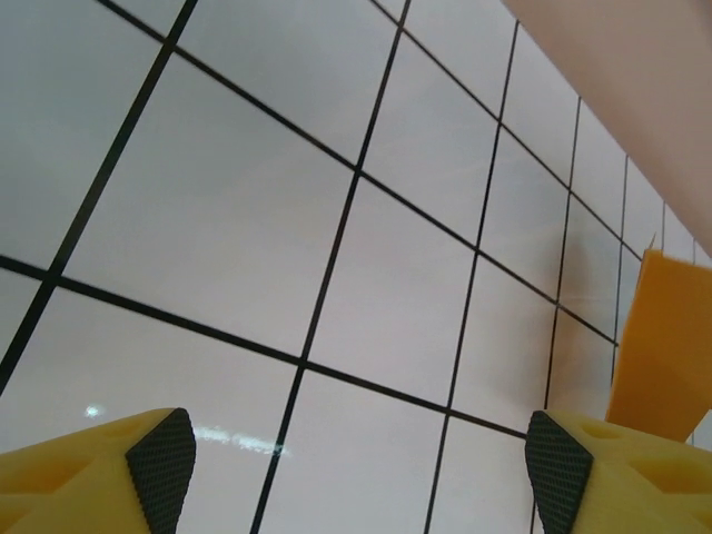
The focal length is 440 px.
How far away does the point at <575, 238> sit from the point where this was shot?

roughly 359 mm

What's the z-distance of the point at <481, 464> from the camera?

roughly 260 mm

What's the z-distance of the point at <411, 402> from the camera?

roughly 231 mm

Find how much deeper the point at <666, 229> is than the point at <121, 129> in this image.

roughly 336 mm

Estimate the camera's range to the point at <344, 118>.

roughly 223 mm

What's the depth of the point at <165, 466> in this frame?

roughly 83 mm

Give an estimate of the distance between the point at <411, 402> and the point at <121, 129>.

roughly 181 mm

